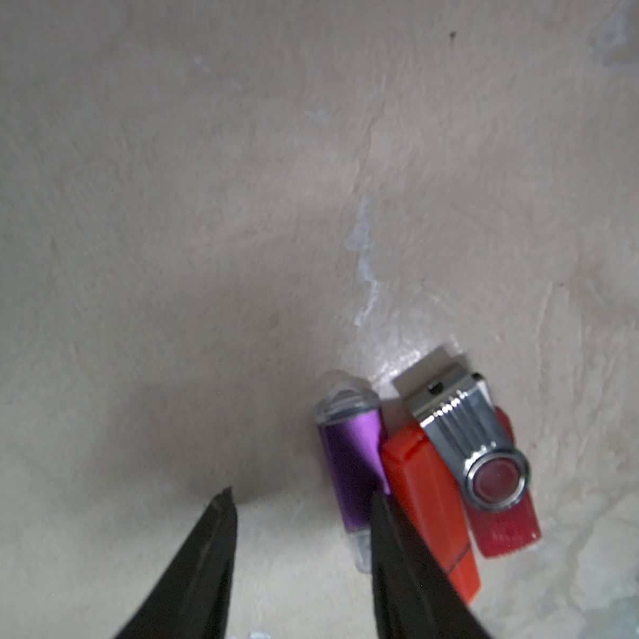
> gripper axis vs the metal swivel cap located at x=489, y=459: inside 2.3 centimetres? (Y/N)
N
